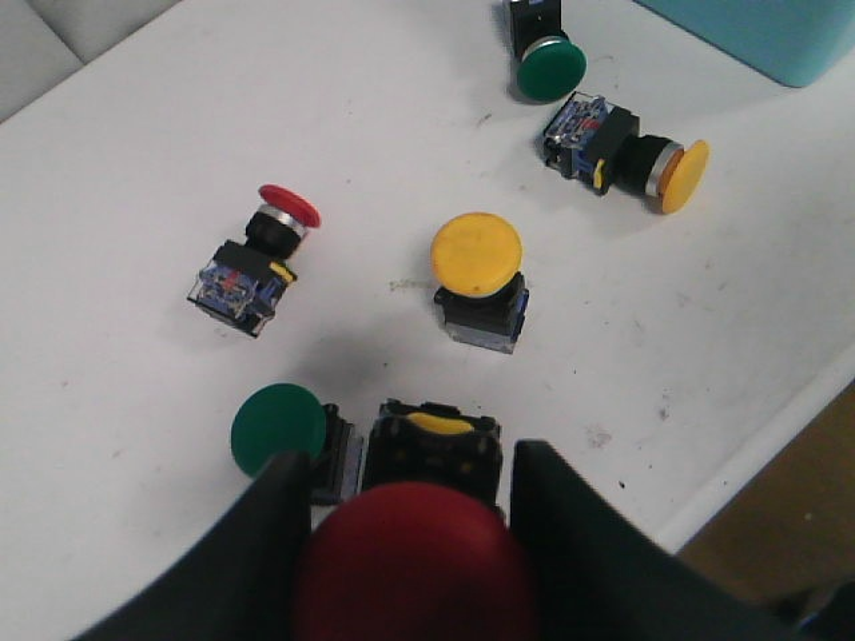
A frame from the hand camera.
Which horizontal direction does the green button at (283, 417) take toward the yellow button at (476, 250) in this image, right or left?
right
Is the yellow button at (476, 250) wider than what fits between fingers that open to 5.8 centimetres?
no
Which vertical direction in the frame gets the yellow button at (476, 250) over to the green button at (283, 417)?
down
